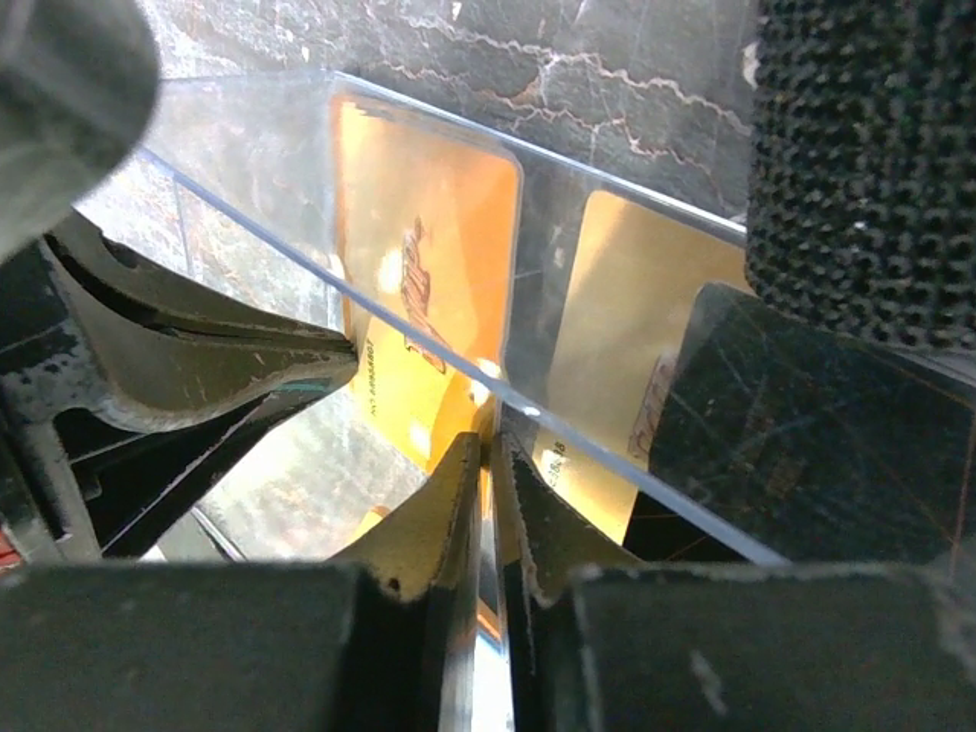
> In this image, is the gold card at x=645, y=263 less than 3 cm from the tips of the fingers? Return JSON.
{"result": false}
